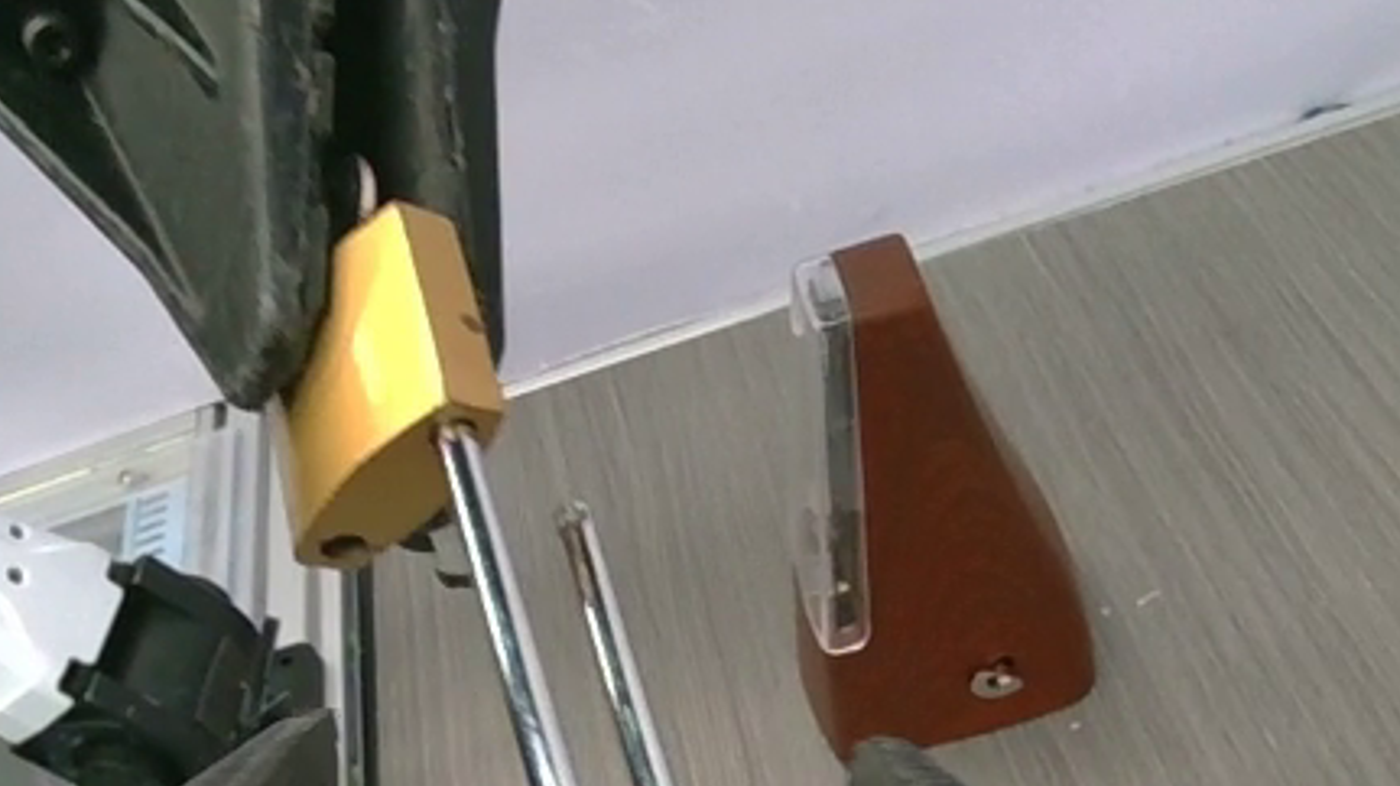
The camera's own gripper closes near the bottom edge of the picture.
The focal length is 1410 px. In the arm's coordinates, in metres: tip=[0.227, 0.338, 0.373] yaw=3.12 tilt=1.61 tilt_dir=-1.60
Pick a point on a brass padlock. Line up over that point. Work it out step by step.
Brass padlock: pixel (378, 378)
Where the gripper would land: (579, 751)
Error right in the picture ≈ -0.010 m
Error up in the picture ≈ 0.020 m
Picture right, in the arm's axes = (cos(yaw), sin(yaw)) = (cos(3.12), sin(3.12)) = (-1.000, 0.022)
Picture up, in the arm's axes = (-sin(yaw), cos(yaw)) = (-0.022, -1.000)
Move = error right · picture right + error up · picture up = -0.010 · (-1.000, 0.022) + 0.020 · (-0.022, -1.000) = (0.010, -0.020) m
Goal = tip + move = (0.227, 0.338) + (0.010, -0.020) = (0.237, 0.318) m
Distance to move = √(0.010² + (-0.020)²) = 0.022 m
Lined up before the move (within 0.02 m)? 0.022 ≥ 0.02, so no
